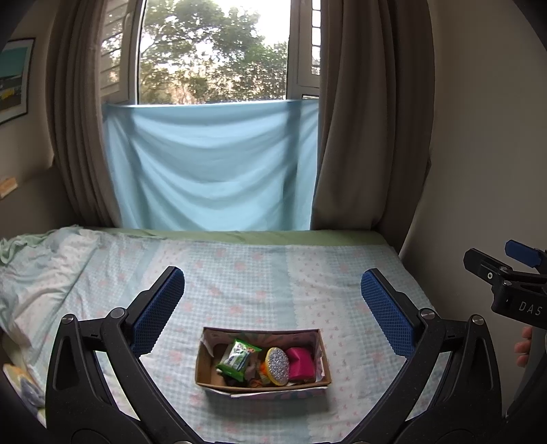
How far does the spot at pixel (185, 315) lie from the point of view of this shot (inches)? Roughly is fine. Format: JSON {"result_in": 24}
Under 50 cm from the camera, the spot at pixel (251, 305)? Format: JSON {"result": false}
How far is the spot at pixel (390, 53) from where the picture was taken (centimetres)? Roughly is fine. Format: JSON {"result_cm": 62}
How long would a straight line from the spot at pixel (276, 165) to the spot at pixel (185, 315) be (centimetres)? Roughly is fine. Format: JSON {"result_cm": 84}
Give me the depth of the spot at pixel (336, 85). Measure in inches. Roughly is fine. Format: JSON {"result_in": 29}
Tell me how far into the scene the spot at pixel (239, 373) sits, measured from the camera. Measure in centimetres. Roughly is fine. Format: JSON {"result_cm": 39}
